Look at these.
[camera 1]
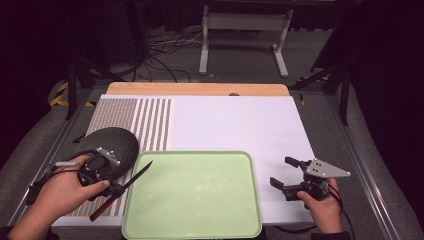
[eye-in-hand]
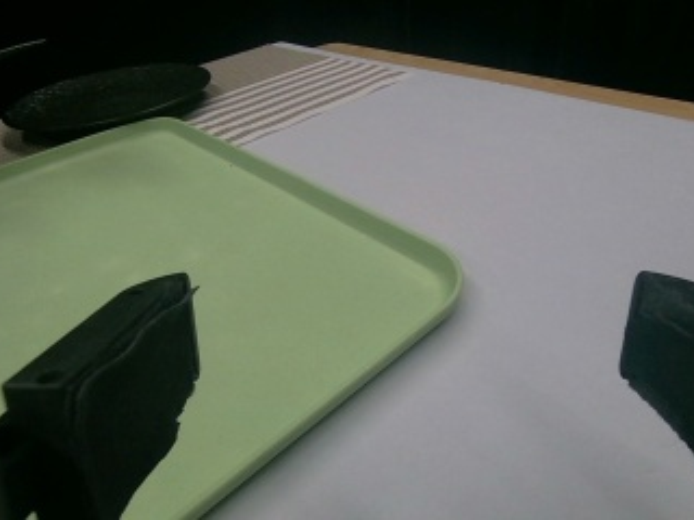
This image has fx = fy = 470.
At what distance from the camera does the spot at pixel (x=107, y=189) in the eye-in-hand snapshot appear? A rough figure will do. 14 inches.
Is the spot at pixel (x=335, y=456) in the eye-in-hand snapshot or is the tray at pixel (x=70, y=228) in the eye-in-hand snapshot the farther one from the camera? The tray at pixel (x=70, y=228) in the eye-in-hand snapshot.
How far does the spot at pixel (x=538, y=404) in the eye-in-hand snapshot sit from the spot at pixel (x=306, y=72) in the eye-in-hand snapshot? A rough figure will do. 20 inches.
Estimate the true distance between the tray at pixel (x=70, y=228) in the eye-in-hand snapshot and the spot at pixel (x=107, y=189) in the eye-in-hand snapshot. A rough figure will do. 2 inches.
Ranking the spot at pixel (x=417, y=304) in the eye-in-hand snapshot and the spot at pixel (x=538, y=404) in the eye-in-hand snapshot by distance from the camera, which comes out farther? The spot at pixel (x=417, y=304) in the eye-in-hand snapshot.
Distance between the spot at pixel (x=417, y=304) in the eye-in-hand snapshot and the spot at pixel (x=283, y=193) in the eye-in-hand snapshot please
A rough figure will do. 6 inches.
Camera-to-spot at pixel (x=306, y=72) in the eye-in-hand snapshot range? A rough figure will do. 23 inches.
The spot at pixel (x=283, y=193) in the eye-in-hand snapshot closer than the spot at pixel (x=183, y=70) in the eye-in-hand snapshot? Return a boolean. True
